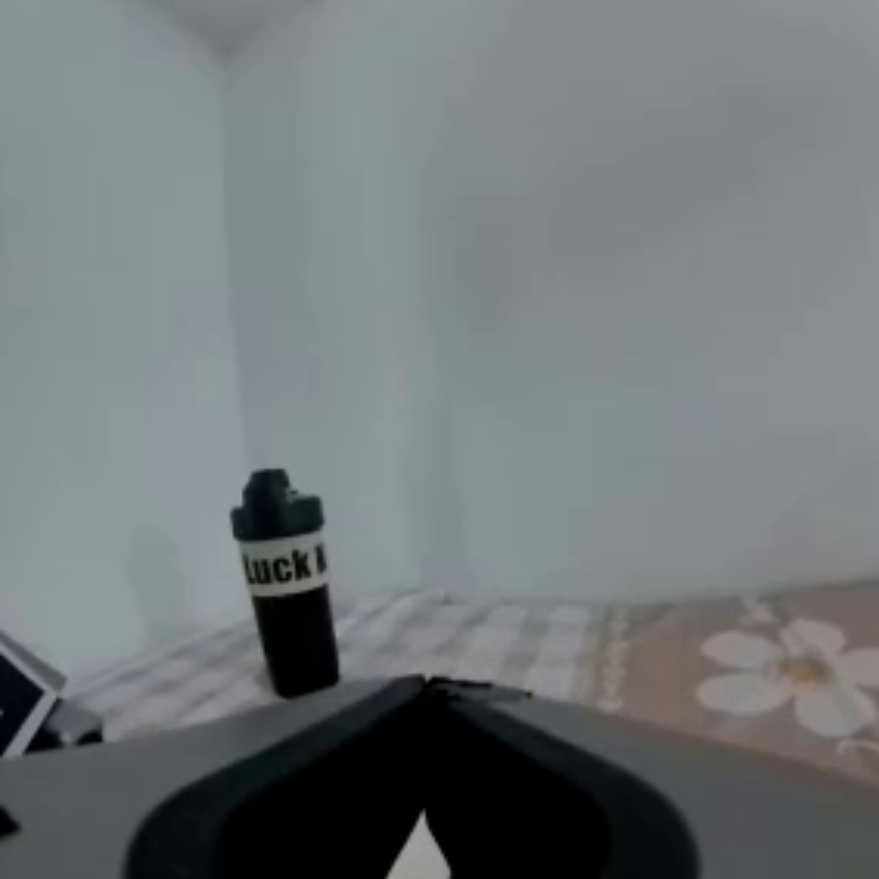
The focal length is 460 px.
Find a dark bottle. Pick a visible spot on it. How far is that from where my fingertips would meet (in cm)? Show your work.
Where the fingertips would meet: pixel (392, 666), depth ≈ 10.7 cm
Dark bottle: pixel (277, 526), depth ≈ 40.4 cm
Forward = object depth - fingertip depth = 40.4 - 10.7 = 29.7 cm
Right of the fingertips ≈ -12.1 cm
Down from the fingertips ≈ 1.8 cm
Straight-line distance = √(forward² + right² + down²) = √(29.7² + (-12.1)² + 1.8²) = 32.1 cm
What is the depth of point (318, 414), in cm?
71.9
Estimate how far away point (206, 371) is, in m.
0.753
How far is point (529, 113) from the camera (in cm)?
54.4
